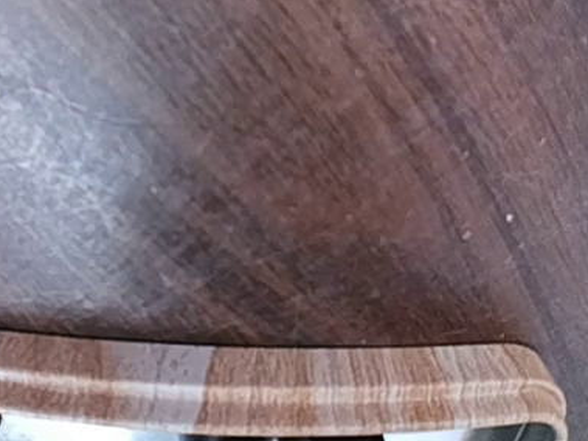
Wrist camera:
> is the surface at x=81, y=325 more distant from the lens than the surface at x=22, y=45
Yes
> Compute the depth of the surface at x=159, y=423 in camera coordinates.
7.0 cm
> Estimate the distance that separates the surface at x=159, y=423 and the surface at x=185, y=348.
1.4 cm
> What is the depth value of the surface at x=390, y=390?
7.7 cm
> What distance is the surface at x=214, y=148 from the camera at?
6.6 cm
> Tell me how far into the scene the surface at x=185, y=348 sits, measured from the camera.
8.0 cm
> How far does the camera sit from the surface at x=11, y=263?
7.3 cm
